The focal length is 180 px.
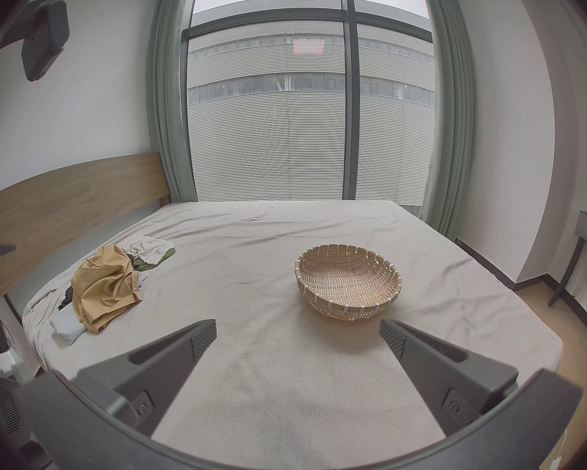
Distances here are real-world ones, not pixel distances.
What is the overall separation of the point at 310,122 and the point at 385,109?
0.60 m

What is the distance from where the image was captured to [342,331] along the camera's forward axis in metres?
0.35

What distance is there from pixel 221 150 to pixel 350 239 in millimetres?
1297

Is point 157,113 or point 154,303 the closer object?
point 154,303

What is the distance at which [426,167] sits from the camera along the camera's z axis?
123.0 centimetres

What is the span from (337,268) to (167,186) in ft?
5.38

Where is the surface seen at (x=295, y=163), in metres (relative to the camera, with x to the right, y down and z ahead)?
(0.014, -0.591, 1.408)

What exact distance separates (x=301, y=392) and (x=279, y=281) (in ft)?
1.01

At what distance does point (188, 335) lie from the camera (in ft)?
0.23

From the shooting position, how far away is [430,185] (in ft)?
3.99

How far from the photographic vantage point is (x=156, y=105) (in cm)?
105.0

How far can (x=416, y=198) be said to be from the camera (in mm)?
1349

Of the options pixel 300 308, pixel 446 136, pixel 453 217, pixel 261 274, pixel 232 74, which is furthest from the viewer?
pixel 453 217

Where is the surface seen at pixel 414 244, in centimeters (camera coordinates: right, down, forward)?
(52.5, 4.3, 67.9)

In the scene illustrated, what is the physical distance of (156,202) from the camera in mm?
1358

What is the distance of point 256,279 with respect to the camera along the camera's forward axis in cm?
52.6

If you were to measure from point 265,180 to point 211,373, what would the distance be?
1402mm

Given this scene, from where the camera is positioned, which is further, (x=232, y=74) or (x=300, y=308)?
(x=232, y=74)

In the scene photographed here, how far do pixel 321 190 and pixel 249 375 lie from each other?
1.42m

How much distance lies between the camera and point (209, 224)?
949 mm

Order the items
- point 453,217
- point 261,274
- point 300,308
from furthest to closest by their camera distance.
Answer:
point 453,217 > point 261,274 > point 300,308

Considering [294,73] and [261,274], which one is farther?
[294,73]

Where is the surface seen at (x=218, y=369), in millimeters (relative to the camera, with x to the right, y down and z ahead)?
(-145, 258, 278)
